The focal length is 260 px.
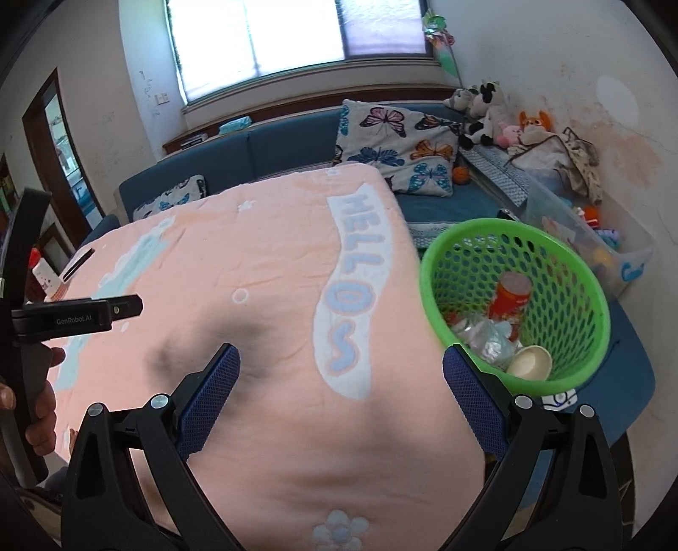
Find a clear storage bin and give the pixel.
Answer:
[593, 237]

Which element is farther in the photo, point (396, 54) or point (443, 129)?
point (396, 54)

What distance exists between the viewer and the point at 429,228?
882mm

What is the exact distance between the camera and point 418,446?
170 millimetres

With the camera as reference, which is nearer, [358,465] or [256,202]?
[358,465]

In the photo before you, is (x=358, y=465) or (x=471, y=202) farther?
(x=471, y=202)

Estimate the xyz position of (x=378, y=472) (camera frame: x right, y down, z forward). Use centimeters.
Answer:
(2.9, 15.6, 15.8)

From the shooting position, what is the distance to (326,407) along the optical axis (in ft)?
0.684

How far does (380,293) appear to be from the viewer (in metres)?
0.296

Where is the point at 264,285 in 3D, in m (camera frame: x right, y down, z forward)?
(-0.101, 0.017, 0.334)

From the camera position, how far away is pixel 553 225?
0.552 meters

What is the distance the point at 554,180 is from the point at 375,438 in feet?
3.030

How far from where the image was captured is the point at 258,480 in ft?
0.519

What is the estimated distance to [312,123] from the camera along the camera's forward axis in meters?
1.141

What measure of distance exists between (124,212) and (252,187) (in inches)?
59.81

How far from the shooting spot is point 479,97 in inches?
35.79

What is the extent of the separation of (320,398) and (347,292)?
0.426ft

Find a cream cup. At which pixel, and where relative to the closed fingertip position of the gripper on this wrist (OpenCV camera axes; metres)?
[530,363], offset (0.268, 0.092, 0.155)

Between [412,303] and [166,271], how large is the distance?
16.33 inches

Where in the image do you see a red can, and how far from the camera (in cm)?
(511, 297), 31.7 cm

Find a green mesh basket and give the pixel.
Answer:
[441,271]
